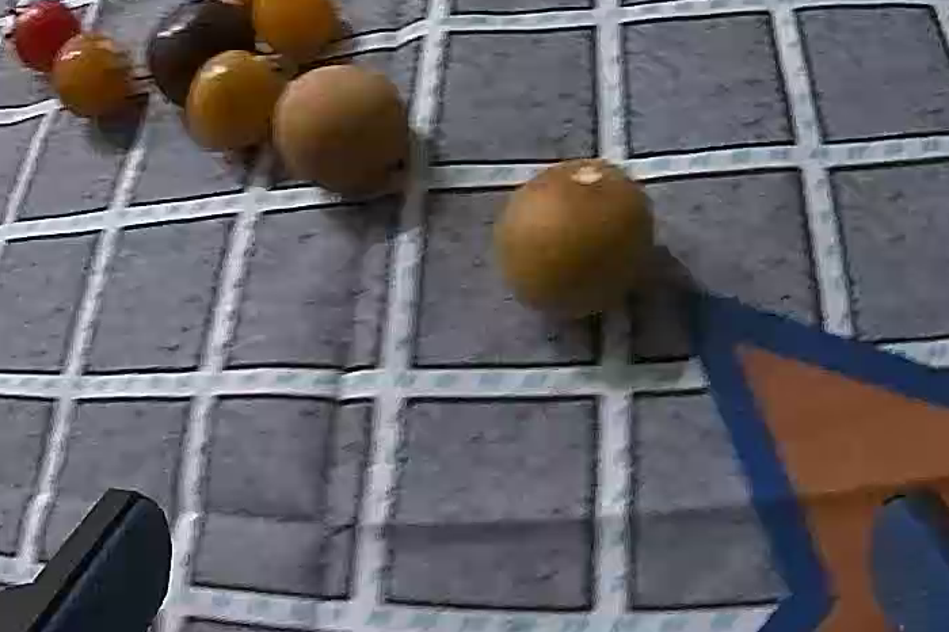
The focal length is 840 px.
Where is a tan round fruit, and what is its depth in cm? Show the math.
Pixel: (571, 236)
Edge pixels: (529, 306), (619, 170)
Size in the image = √((619 − 529)² + (306 − 170)²) = 163 px
Physical size ≈ 2.7 cm
Depth = focal length × physical size / size in the image = 840 × 2.7 / 163 = 13.9 cm
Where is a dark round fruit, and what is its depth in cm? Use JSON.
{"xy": [194, 34], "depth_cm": 18.0}
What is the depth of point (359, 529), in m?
0.135
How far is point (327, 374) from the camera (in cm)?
15.0
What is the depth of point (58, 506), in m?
0.148
